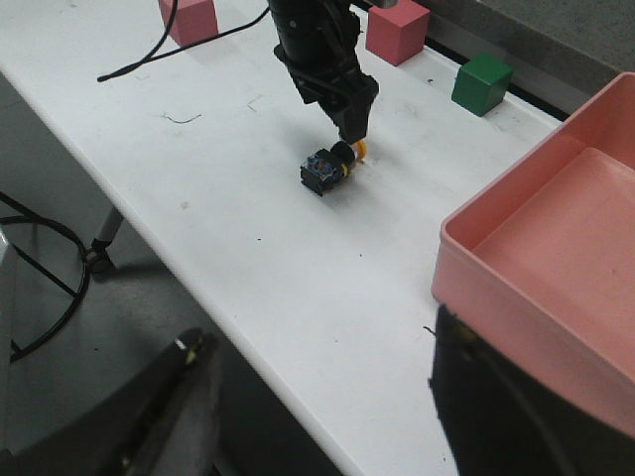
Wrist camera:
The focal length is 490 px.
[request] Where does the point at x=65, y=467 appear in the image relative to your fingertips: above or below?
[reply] Below.
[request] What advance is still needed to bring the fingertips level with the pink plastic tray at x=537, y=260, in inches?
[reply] ~13.7 in.
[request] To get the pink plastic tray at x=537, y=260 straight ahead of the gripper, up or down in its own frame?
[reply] Down.
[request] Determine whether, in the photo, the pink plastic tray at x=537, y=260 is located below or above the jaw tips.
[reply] Above.
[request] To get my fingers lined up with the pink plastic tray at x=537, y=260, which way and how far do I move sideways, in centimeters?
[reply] Right: 21.5 cm.
